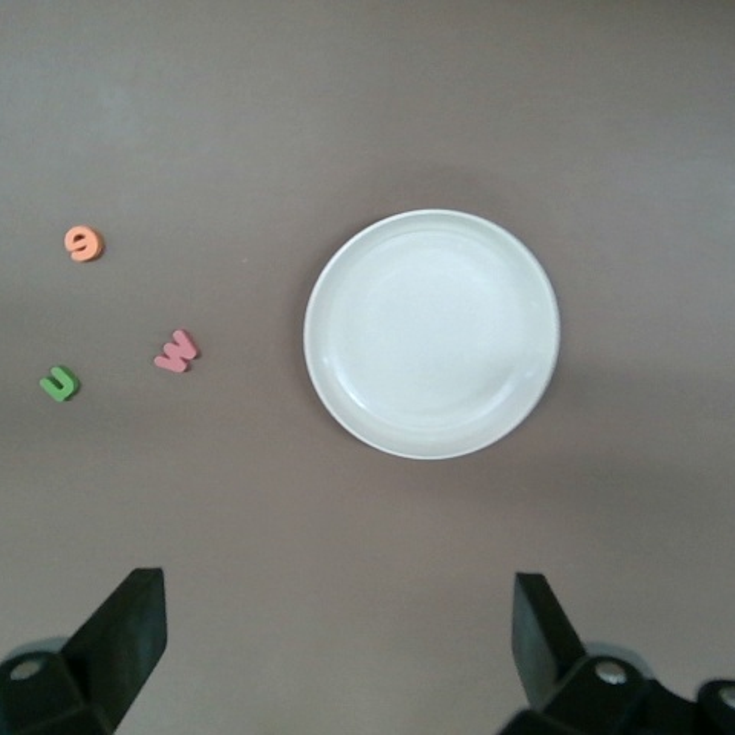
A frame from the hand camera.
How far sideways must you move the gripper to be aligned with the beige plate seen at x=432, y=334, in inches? right: 2.1
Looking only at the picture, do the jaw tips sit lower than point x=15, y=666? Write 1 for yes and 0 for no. 0
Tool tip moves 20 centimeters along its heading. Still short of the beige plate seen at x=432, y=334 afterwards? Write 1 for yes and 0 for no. 1
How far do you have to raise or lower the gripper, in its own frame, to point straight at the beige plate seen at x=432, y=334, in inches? up: 2.0
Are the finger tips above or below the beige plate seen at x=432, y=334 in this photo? below
